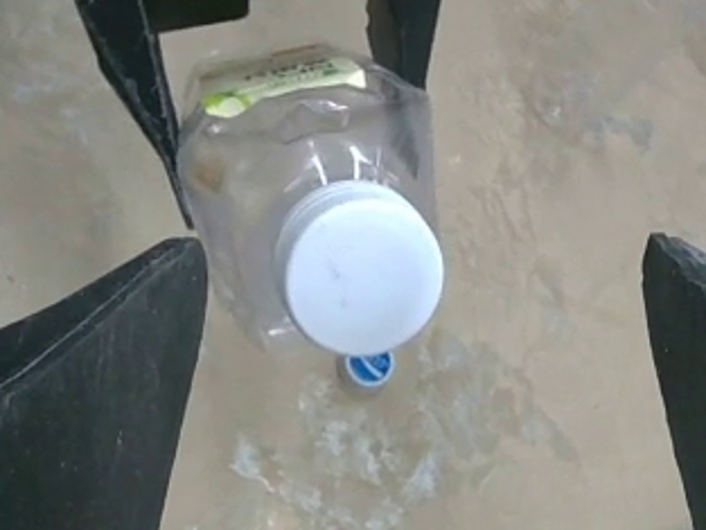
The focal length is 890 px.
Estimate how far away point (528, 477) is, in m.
0.523
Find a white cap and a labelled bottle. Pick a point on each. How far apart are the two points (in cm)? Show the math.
White cap: at (359, 258), depth ≈ 20.5 cm
Labelled bottle: at (305, 154), depth ≈ 25.0 cm
Offset across the image ≈ 3.0 cm
Depth offset = 25.0 - 20.5 = 4.5 cm
Total distance = sqrt(offset across the image^2 + depth offset^2) = sqrt(3.0^2 + 4.5^2) = 5.4 cm
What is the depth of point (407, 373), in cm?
52.8
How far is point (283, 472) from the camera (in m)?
0.480
